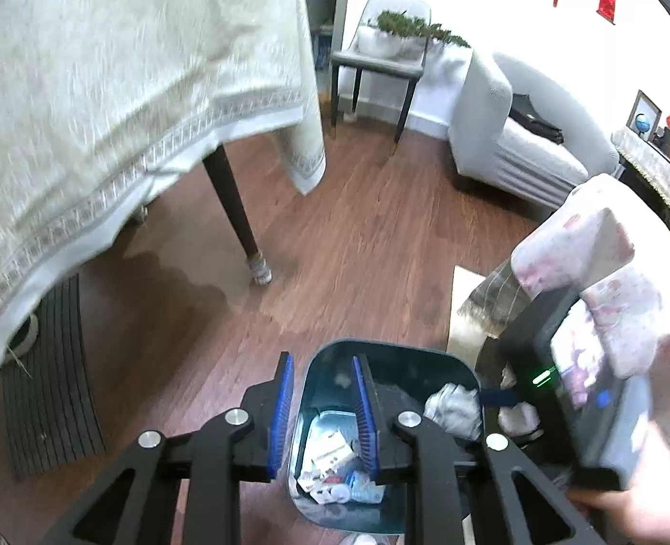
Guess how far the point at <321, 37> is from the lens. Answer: approximately 2.449 metres
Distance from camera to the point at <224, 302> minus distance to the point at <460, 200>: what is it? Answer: approximately -0.436 metres
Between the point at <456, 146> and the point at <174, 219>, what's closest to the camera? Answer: the point at <174, 219>
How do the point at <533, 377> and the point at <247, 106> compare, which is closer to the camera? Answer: the point at <533, 377>
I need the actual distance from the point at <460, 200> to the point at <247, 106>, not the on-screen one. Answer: approximately 1.032 metres
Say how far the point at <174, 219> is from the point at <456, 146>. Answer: approximately 1.132 metres
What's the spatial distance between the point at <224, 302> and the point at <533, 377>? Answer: approximately 0.684 metres
